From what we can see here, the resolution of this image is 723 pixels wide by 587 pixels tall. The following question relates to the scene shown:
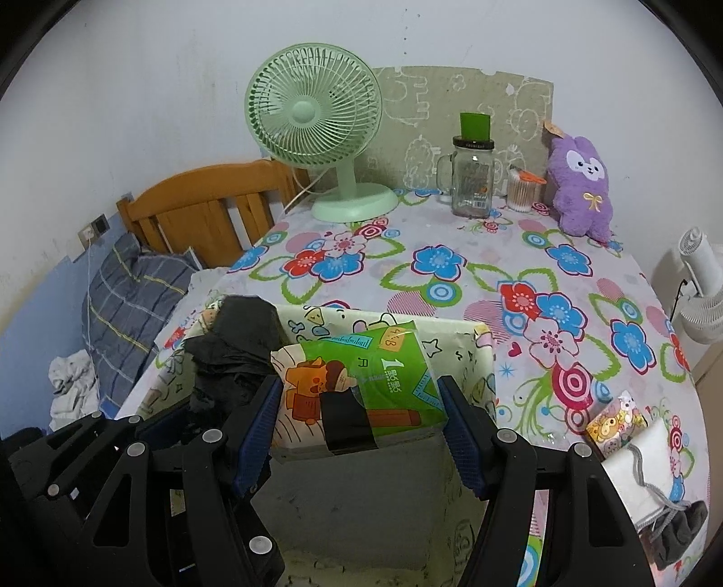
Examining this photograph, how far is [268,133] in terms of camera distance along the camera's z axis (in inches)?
14.00

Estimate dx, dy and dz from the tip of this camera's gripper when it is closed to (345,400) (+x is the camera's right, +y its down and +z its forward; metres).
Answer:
(-0.006, -0.001, -0.023)

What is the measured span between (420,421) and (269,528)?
0.506 ft

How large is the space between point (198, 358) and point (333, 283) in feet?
0.81

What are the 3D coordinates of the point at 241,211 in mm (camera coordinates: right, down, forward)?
(-342, -283, 719)

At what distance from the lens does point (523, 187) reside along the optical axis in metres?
0.43

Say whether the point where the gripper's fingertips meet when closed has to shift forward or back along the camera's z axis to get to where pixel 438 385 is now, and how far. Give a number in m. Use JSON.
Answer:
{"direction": "back", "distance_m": 0.020}

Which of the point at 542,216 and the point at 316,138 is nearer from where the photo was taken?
the point at 316,138

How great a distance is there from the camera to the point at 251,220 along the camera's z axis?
2.410ft

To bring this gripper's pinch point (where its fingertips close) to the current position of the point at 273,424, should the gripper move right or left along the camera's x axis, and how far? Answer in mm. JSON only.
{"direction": "left", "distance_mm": 35}

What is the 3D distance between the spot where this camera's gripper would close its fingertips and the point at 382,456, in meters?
0.09

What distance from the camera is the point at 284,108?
31.6 centimetres

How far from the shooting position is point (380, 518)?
0.493 ft

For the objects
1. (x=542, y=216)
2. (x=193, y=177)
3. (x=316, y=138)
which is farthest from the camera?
(x=193, y=177)

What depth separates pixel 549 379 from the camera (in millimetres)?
212

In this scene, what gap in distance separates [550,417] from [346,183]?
1.625ft

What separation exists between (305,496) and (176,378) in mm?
124

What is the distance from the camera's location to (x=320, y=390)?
0.11m

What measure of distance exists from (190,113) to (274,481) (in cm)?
89.2

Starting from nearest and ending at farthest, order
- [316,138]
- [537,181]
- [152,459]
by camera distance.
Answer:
1. [152,459]
2. [316,138]
3. [537,181]

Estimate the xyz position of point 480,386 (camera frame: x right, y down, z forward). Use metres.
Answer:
(0.060, 0.038, 0.125)

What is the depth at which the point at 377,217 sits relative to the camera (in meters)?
0.49

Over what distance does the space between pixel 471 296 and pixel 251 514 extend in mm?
303

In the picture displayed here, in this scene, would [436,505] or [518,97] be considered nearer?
[436,505]

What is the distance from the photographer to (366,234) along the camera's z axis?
1.449 ft

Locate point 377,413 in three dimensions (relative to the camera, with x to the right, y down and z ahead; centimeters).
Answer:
(0.7, 4.0, 10.1)

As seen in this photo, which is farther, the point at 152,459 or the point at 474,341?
the point at 474,341
